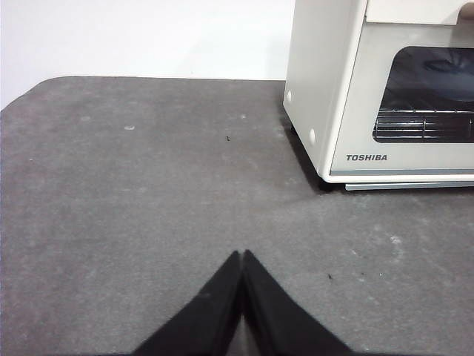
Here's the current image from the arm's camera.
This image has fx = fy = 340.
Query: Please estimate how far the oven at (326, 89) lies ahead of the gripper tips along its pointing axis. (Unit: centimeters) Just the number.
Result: 22.6
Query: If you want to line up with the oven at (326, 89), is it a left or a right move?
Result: right
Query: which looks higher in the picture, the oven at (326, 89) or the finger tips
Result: the oven at (326, 89)
